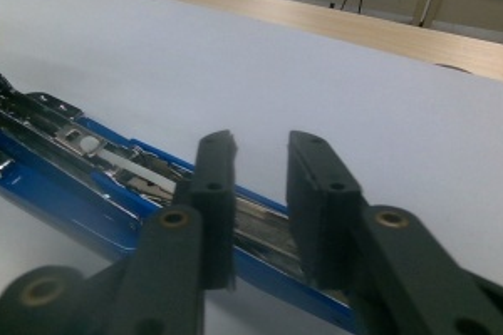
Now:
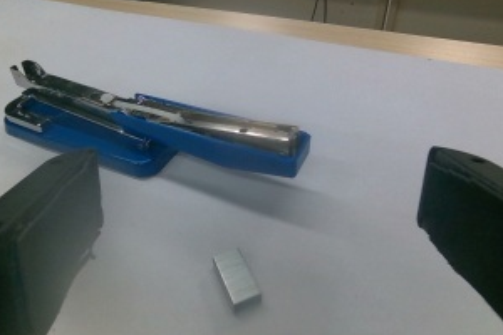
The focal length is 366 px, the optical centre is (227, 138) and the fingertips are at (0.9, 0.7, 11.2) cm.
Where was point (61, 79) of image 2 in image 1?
[31, 102]
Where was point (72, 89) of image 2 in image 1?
[45, 121]
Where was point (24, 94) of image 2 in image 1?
out of view
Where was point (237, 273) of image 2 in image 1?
out of view
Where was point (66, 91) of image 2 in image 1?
[35, 124]
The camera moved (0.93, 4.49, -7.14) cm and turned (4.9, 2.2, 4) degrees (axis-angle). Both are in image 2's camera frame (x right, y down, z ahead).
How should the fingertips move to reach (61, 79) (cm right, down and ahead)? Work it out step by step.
Same point in image 1: (31, 102)
Lens distortion: small
Corrected for the turn = (31, 102) rotated by (-4.9, -2.2, -4) degrees = (12, 147)
Parallax in y = 147 - 79 = 68 px
Pixels from centre = 147 - 138 = 9 px
Depth = (focal length * move down - pixels from centre * move ahead) / parallax = (366 * 4.49 - 9 * (-7.14)) / 68 = (1643.34 - (-64.26)) / 68 = 1707.6 / 68 = 25.1 cm
Right of the camera = (x - centre x) * depth / focal length = (61 - 227) * 25.1 / 366 = -11.4 cm
Down from the camera = (y - centre y) * depth / focal length = (79 - 138) * 25.1 / 366 = -4.0 cm
Offset = (right, down, depth) - fingertips = (-11.4, -4.0, 25.1) - (0.9, 0.7, 11.2) = (-12.3, -4.7, 13.9) cm
Between the fingers? no
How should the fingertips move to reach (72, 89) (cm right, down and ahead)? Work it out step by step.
Same point in image 1: (45, 121)
Lens distortion: small
Corrected for the turn = (45, 121) rotated by (-4.9, -2.2, -4) degrees = (27, 166)
Parallax in y = 166 - 89 = 77 px
Pixels from centre = 166 - 138 = 28 px
Depth = (focal length * move down - pixels from centre * move ahead) / parallax = (366 * 4.49 - 28 * (-7.14)) / 77 = (1643.34 - (-199.92)) / 77 = 1843.26 / 77 = 23.9 cm
Right of the camera = (x - centre x) * depth / focal length = (72 - 227) * 23.9 / 366 = -10.1 cm
Down from the camera = (y - centre y) * depth / focal length = (89 - 138) * 23.9 / 366 = -3.2 cm
Offset = (right, down, depth) - fingertips = (-10.1, -3.2, 23.9) - (0.9, 0.7, 11.2) = (-11.0, -3.9, 12.7) cm
Between the fingers? no
